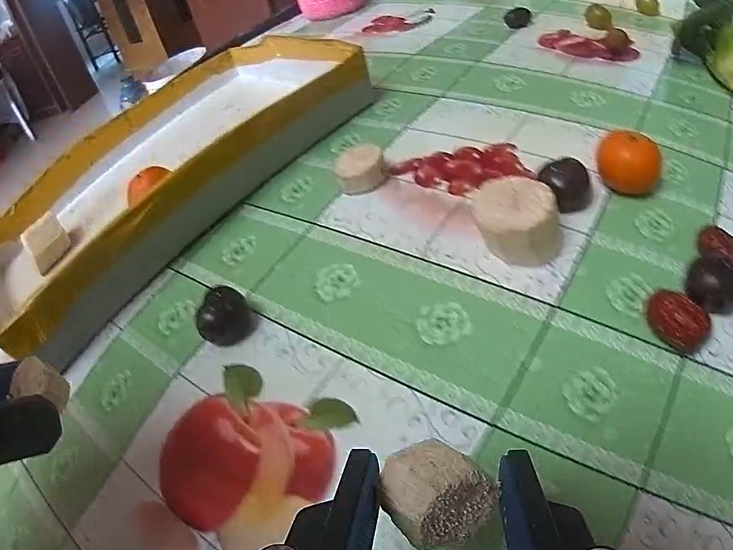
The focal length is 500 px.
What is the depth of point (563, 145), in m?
0.27
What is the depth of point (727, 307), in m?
0.19
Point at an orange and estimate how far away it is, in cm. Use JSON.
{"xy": [629, 160], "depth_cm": 22.0}
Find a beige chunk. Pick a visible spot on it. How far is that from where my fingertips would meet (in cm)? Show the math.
Where the fingertips would meet: pixel (436, 472), depth ≈ 12.9 cm
Beige chunk: pixel (438, 495), depth ≈ 10.4 cm
Ahead = object depth − fingertip depth = 10.4 − 12.9 = -2.5 cm
Right of the fingertips ≈ 0.0 cm
Down from the fingertips ≈ -0.2 cm
Distance = √(ahead² + right² + down²) = √((-2.5)² + 0.0² + (-0.2)²) = 2.5 cm
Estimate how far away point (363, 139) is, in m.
0.30
